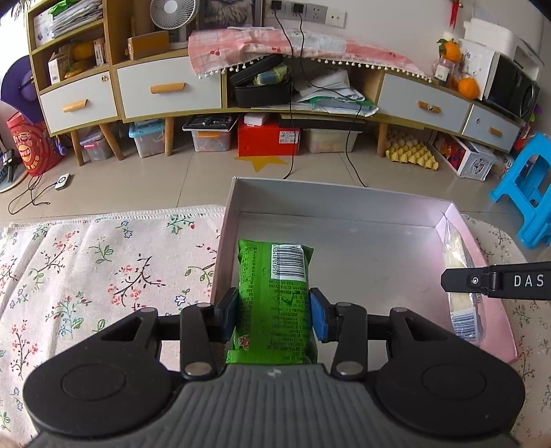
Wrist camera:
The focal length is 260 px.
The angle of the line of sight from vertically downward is 42 deg.
